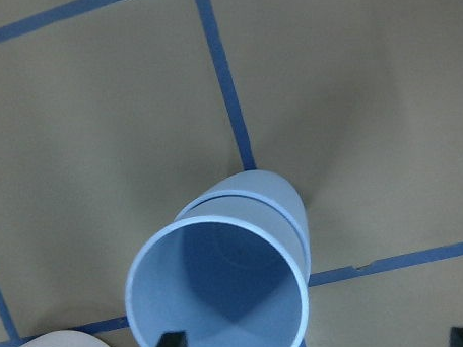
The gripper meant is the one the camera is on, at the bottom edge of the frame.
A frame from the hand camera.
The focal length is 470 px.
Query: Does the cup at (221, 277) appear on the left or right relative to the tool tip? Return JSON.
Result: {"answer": "left"}
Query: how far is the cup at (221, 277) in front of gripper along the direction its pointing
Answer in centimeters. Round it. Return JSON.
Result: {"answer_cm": 15}
